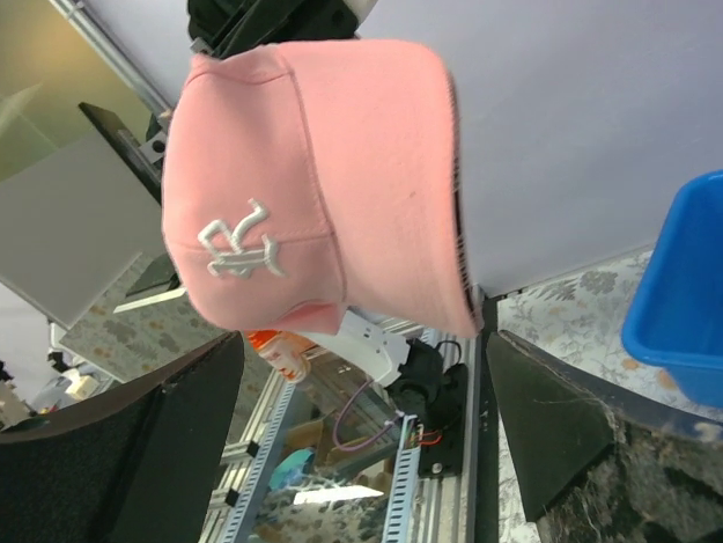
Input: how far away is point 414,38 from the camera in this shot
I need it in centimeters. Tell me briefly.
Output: Looking through the camera, point 414,38 is about 67.7 centimeters away.
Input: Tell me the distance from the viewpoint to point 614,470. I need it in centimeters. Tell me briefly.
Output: Point 614,470 sits 7.3 centimeters from the camera.
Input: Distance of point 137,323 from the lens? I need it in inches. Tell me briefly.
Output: Point 137,323 lies at roughly 87.7 inches from the camera.
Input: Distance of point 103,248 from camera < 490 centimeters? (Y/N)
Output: Y.
